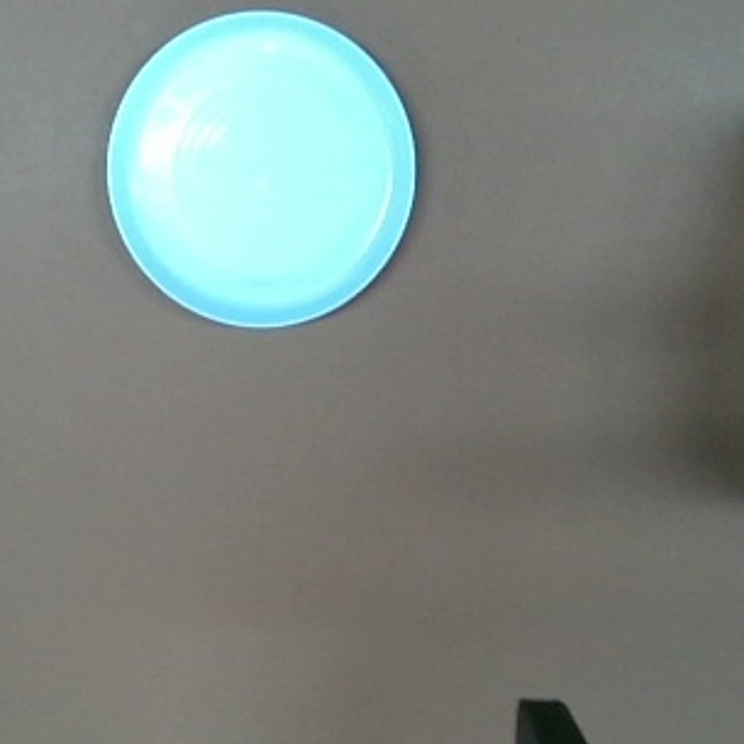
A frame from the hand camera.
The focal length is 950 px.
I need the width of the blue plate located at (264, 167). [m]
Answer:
0.185 m.
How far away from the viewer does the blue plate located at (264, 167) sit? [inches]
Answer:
22.7 in.
